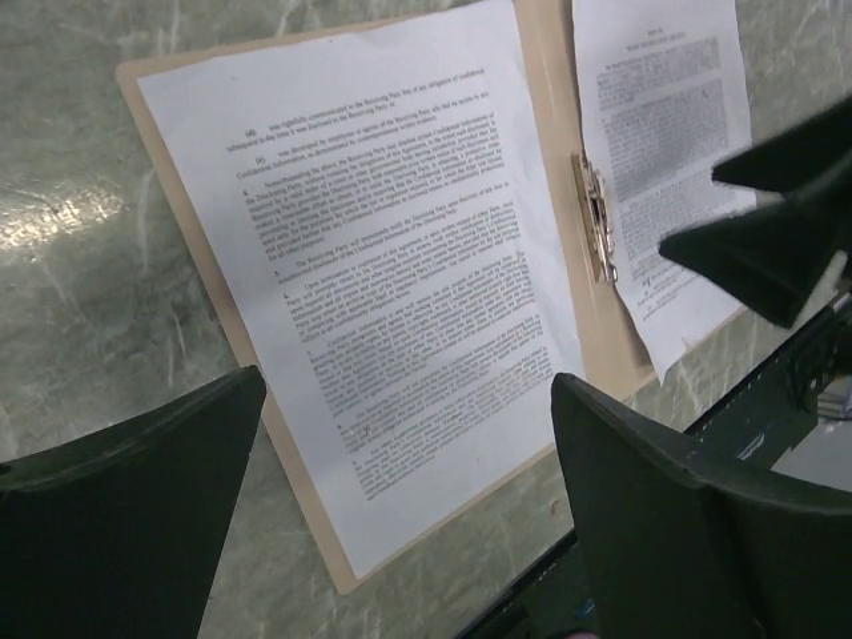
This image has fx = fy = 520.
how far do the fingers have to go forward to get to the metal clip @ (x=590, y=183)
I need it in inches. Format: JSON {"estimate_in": 9.5}
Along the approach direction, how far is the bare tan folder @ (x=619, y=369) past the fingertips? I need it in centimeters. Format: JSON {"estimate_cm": 16.2}
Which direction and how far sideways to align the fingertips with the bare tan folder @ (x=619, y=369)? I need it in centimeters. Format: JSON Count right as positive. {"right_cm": 16.4}
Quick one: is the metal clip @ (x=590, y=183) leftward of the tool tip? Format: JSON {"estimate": false}
